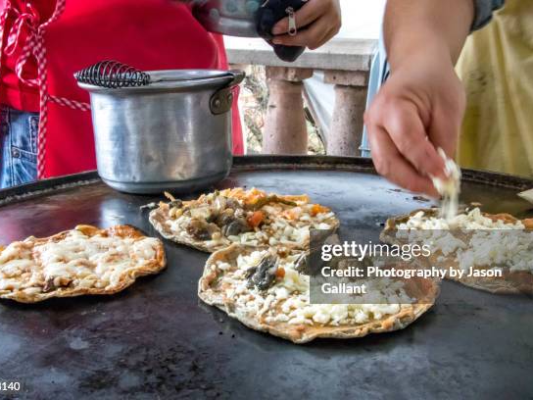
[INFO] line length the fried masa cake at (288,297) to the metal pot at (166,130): 9 in
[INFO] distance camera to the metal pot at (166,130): 31 in
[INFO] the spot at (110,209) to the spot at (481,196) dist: 14 in
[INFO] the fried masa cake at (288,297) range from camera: 26 in
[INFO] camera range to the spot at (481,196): 33 in
